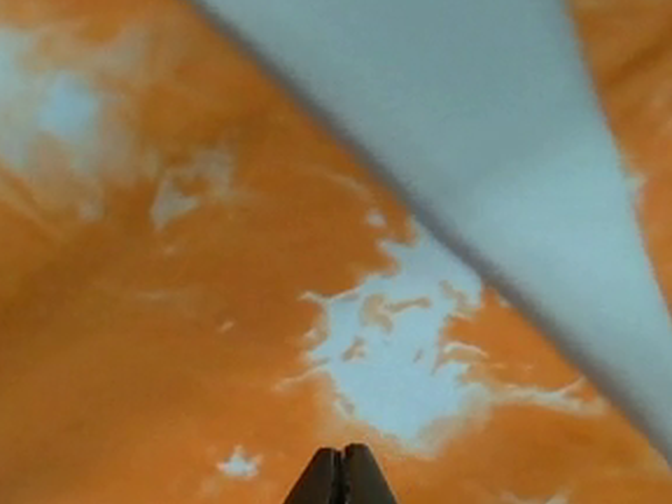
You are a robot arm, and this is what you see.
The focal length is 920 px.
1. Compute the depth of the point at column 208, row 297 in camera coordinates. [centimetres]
About 24.6 centimetres.
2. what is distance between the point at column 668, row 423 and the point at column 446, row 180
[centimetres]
About 16.3 centimetres.
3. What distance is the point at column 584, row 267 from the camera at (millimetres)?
About 278 millimetres.
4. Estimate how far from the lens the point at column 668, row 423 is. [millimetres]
About 343 millimetres.
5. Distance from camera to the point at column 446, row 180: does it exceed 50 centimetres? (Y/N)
N.
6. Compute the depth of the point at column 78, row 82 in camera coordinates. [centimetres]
About 20.2 centimetres.
